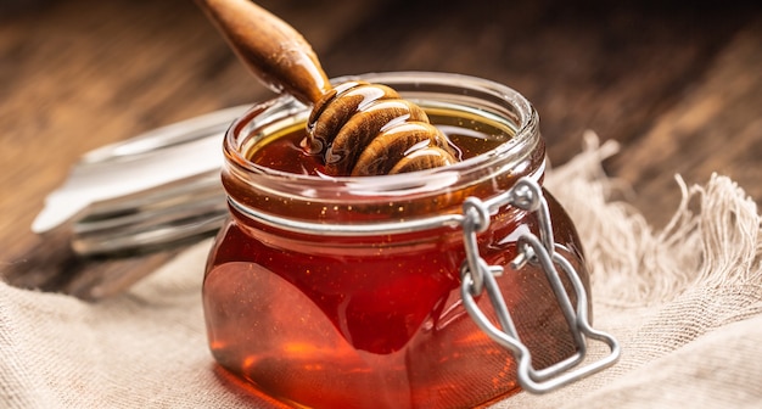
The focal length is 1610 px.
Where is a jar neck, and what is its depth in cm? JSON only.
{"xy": [386, 190], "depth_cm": 39.9}
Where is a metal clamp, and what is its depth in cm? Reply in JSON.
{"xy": [548, 263], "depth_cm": 40.8}
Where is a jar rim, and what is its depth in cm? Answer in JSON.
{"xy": [414, 178], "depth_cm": 39.7}
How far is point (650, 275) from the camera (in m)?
0.494
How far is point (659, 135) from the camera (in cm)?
60.2
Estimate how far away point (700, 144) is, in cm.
58.5
